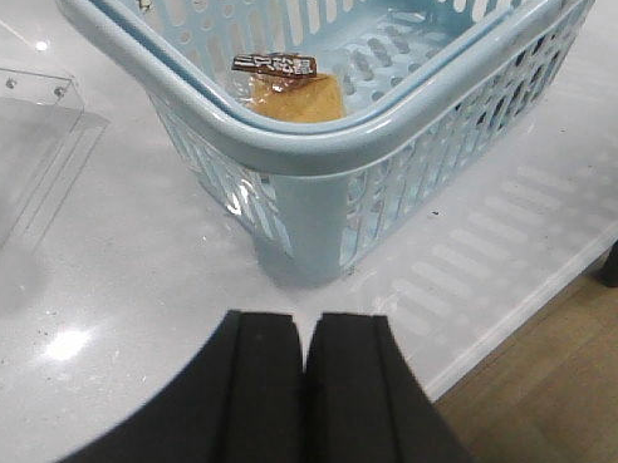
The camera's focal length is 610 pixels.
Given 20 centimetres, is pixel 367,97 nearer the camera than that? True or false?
False.

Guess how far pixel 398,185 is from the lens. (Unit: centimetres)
36.2

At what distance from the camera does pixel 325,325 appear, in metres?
0.108

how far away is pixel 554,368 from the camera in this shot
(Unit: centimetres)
116.0

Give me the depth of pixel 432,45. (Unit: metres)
0.523

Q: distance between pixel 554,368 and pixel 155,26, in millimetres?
1019

